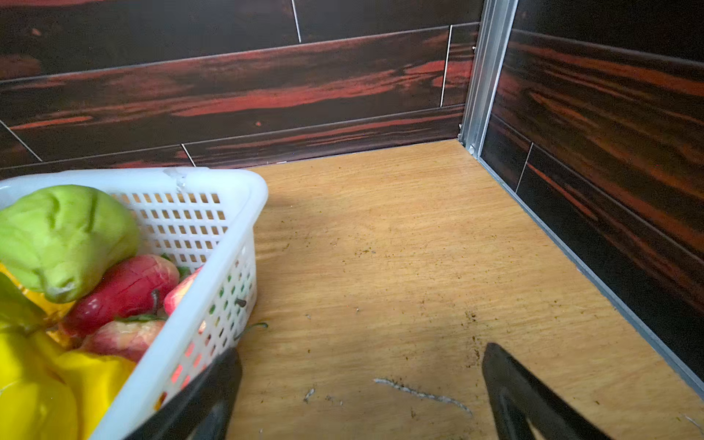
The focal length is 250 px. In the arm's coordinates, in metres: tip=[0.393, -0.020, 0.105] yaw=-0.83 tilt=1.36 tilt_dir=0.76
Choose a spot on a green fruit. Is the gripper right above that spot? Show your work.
Green fruit: pixel (69, 231)
Spot straight below the gripper: (369, 430)
Gap right in the picture ≈ -0.190 m
Gap up in the picture ≈ 0.081 m
Picture right, in the arm's axes = (cos(yaw), sin(yaw)) = (cos(-0.83), sin(-0.83)) = (0.675, -0.738)
Picture up, in the arm's axes = (-sin(yaw), cos(yaw)) = (0.738, 0.675)
Move = gap right × picture right + gap up × picture up = -0.190 × (0.675, -0.738) + 0.081 × (0.738, 0.675) = (-0.068, 0.195) m
New position = tip + move = (0.393, -0.020) + (-0.068, 0.195) = (0.325, 0.175) m
Length of the move = √((-0.068)² + 0.195²) = 0.207 m
Lined up (within 0.02 m)? 0.207 ≥ 0.02, so no
